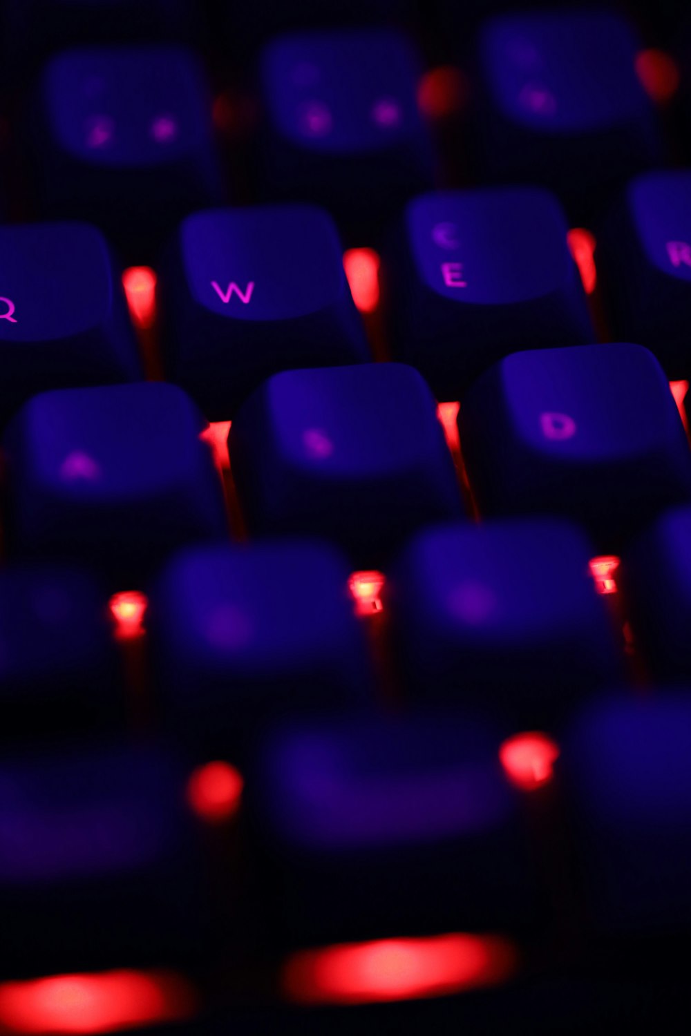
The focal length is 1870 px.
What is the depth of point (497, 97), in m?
0.183
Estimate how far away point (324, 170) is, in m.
0.179
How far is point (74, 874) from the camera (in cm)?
13.9
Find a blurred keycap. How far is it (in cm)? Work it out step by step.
Pixel: (392, 829)
Edges: (253, 800), (526, 858)
Apparent size = √((526 - 253)² + (858 - 800)²) = 279 px
Real size ≈ 2.2 cm
Distance = focal length · real size / apparent size = 1870 · 2.2 / 279 = 14.7 cm
